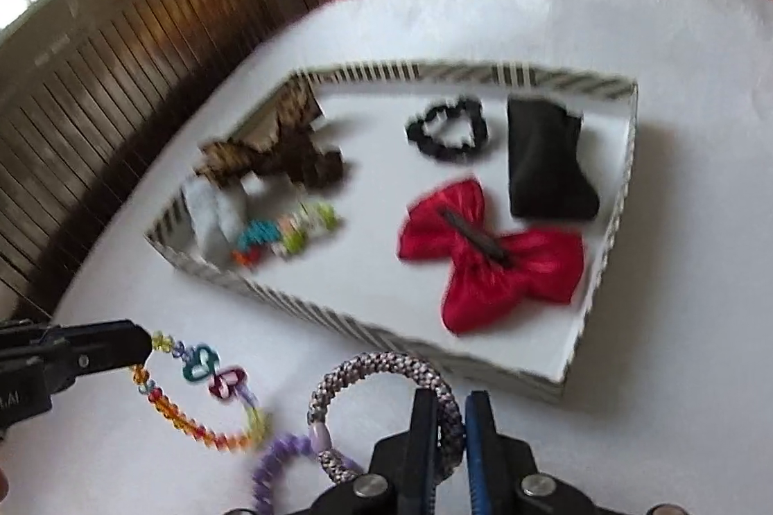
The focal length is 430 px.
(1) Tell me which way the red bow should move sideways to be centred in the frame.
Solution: left
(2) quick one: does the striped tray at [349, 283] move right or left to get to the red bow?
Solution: right
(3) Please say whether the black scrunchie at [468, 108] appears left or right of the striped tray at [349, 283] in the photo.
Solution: right
